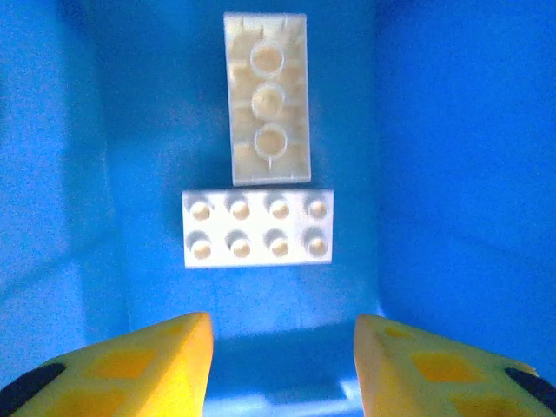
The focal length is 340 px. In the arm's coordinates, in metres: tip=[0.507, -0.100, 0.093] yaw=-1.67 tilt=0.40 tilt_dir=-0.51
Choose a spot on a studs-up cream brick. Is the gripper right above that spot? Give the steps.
Studs-up cream brick: pixel (259, 228)
Going straight down, the gripper lands at: (258, 262)
Offset right in the image ≈ -0.001 m
Offset up in the image ≈ 0.021 m
Image right, in the arm's axes = (cos(yaw), sin(yaw)) = (cos(-1.67), sin(-1.67)) = (-0.099, -0.995)
Image up, in the arm's axes = (-sin(yaw), cos(yaw)) = (0.995, -0.099)
Move = offset right × image right + offset up × image up = -0.001 × (-0.099, -0.995) + 0.021 × (0.995, -0.099) = (0.021, -0.001) m
Target = tip + move = (0.507, -0.100) + (0.021, -0.001) = (0.528, -0.101) m
Distance to move = √(0.021² + (-0.001)²) = 0.021 m
Lined up (within 0.02 m)? 0.021 ≥ 0.02, so no
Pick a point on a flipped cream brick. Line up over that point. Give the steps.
Flipped cream brick: pixel (268, 98)
Going straight down, the gripper lands at: (258, 262)
Offset right in the image ≈ 0.003 m
Offset up in the image ≈ 0.075 m
Image right, in the arm's axes = (cos(yaw), sin(yaw)) = (cos(-1.67), sin(-1.67)) = (-0.099, -0.995)
Image up, in the arm's axes = (-sin(yaw), cos(yaw)) = (0.995, -0.099)
Move = offset right × image right + offset up × image up = 0.003 × (-0.099, -0.995) + 0.075 × (0.995, -0.099) = (0.074, -0.010) m
Target = tip + move = (0.507, -0.100) + (0.074, -0.010) = (0.581, -0.110) m
Distance to move = √(0.074² + (-0.010)²) = 0.075 m
Lined up already (within 0.02 m)? 0.075 ≥ 0.02, so no
